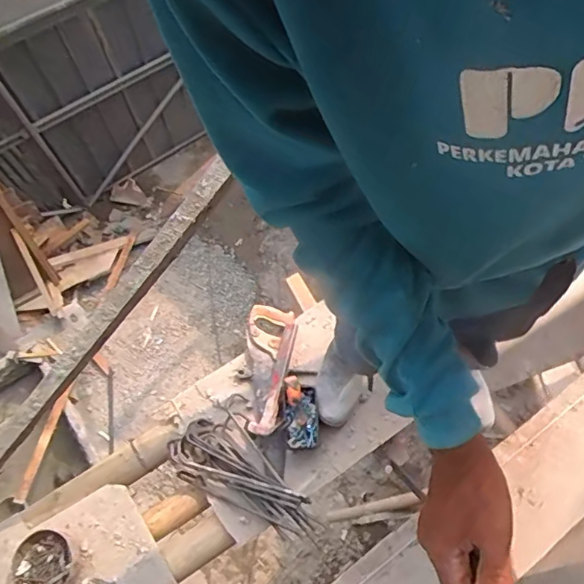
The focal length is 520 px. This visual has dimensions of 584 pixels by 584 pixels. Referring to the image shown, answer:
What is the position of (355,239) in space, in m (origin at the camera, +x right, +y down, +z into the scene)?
(0.044, -0.037, 0.364)

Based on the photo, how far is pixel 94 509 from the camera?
1152 mm

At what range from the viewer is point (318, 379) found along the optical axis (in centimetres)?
123.6

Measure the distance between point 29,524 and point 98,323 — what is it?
56.5 centimetres

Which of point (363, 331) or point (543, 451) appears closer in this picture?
point (363, 331)

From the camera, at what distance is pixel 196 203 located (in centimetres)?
82.8

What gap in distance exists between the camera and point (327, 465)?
3.883ft

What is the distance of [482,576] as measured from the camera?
35.8 cm

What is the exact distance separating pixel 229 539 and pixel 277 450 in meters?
0.224

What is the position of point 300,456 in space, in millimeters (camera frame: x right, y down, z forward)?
(18, 372, 1179)

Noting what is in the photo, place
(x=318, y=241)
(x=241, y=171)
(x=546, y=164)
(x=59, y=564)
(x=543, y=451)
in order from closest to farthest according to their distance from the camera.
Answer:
(x=546, y=164), (x=241, y=171), (x=318, y=241), (x=543, y=451), (x=59, y=564)

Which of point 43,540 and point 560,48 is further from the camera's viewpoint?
point 43,540

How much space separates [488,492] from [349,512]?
2485mm

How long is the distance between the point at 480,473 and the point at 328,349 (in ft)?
2.877

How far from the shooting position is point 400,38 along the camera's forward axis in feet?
0.684

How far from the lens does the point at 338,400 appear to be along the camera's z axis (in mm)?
1190

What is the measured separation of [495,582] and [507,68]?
32.3 centimetres

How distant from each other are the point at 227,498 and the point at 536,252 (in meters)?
0.961

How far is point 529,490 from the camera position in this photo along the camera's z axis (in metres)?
0.517

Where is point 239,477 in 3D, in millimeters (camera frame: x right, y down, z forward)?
(-117, 411, 1148)

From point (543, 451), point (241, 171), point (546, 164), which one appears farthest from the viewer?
point (543, 451)

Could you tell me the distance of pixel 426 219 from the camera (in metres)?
0.346

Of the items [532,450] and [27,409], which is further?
[27,409]
